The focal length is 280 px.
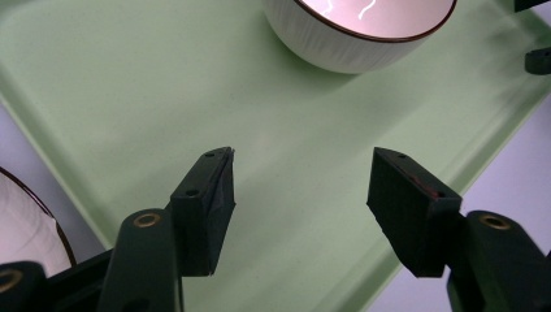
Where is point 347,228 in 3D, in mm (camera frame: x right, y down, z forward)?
(57, 57, 222)

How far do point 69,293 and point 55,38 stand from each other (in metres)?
0.224

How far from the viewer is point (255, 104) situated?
0.235 metres

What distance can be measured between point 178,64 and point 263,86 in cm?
7.1

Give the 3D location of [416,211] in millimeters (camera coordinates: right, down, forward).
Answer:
(40, 16, 79)

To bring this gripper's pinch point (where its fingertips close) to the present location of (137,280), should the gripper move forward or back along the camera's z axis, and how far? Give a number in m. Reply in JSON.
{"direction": "back", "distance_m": 0.060}

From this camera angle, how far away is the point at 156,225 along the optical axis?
69 mm

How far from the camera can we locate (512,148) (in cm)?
26.9

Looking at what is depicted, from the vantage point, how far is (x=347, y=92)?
25.5cm

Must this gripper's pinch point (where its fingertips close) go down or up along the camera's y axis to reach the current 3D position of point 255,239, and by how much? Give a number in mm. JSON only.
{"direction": "down", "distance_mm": 53}

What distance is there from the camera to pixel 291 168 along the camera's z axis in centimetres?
22.6

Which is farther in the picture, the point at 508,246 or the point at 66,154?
the point at 66,154

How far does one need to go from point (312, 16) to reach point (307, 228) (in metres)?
0.148

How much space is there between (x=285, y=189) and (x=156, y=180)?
0.095 metres

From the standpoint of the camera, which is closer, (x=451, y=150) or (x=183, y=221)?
(x=183, y=221)

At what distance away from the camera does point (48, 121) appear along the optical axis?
196 millimetres

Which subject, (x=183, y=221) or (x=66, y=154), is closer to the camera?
(x=183, y=221)

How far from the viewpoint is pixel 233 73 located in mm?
238

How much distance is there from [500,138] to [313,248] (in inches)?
8.31

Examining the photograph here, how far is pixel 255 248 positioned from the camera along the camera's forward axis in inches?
7.90

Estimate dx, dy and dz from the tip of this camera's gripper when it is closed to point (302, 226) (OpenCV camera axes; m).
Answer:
(0.010, 0.046, 0.100)

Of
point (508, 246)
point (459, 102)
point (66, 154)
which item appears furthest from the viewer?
point (459, 102)

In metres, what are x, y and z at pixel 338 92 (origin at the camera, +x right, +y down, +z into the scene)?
(0.056, -0.057, 0.253)

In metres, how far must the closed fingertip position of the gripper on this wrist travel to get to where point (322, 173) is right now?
0.120

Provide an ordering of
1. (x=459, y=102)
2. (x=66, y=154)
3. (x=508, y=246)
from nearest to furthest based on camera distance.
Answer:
(x=508, y=246) → (x=66, y=154) → (x=459, y=102)

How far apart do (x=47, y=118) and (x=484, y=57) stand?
401 mm

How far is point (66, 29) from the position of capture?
0.215 metres
